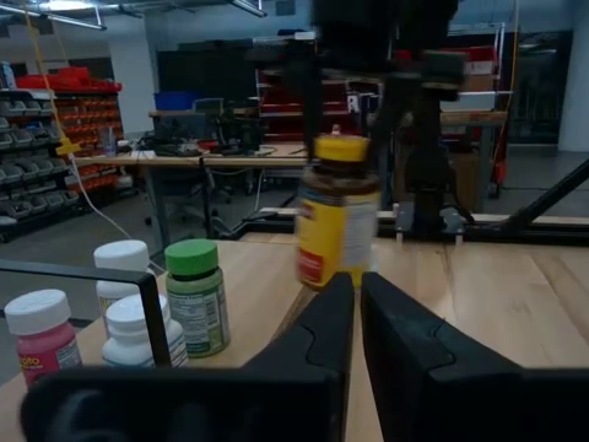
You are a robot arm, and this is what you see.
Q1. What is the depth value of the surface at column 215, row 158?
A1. About 247.1 cm

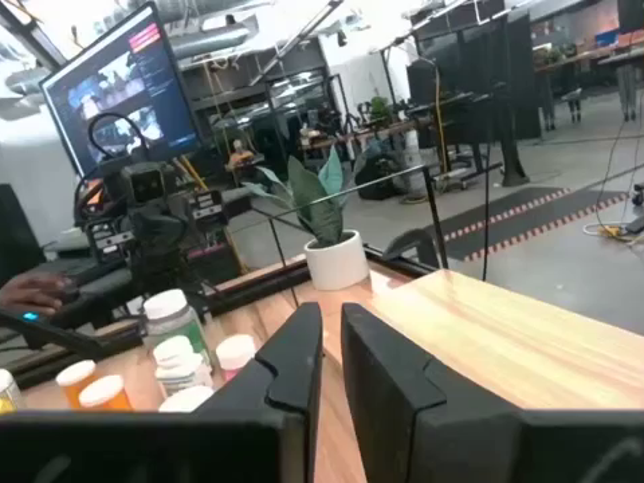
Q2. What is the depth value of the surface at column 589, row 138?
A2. About 431.7 cm

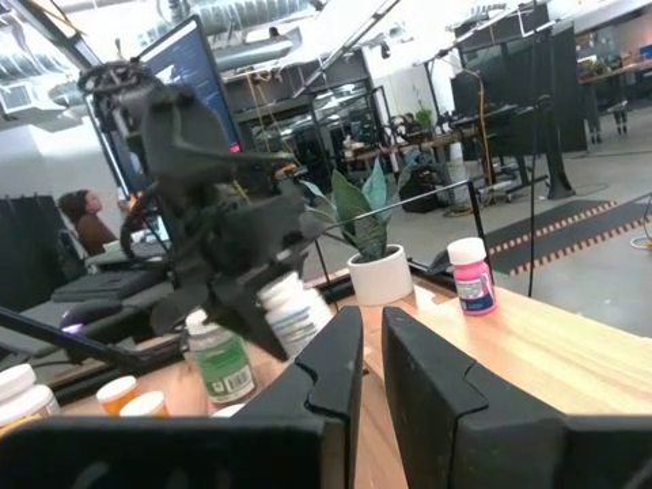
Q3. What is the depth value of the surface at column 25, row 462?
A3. About 3.6 cm

